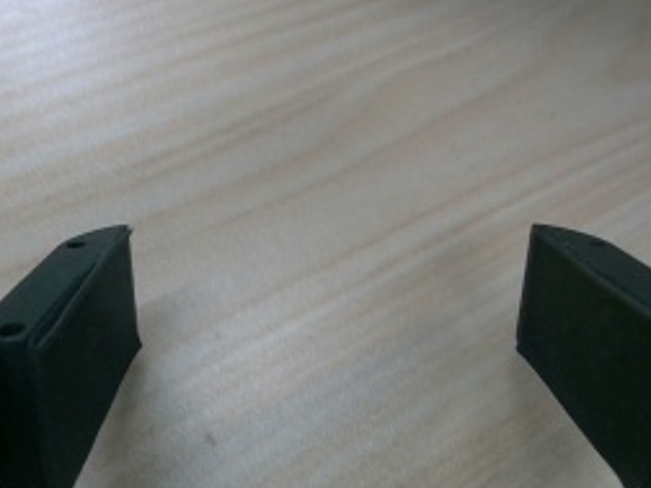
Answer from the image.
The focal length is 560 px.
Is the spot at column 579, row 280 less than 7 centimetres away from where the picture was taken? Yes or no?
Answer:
No.
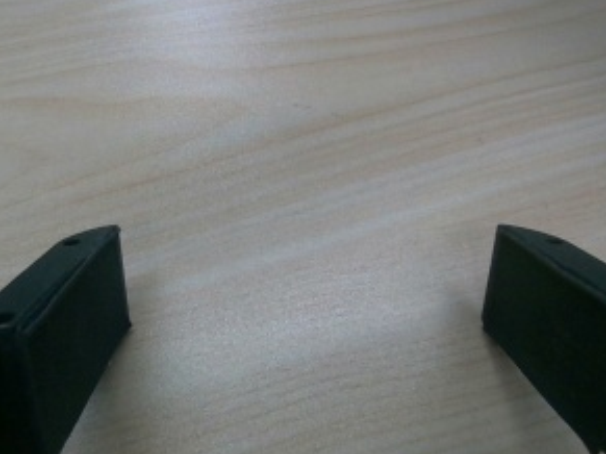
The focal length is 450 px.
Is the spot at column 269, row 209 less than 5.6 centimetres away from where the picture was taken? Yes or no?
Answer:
No.
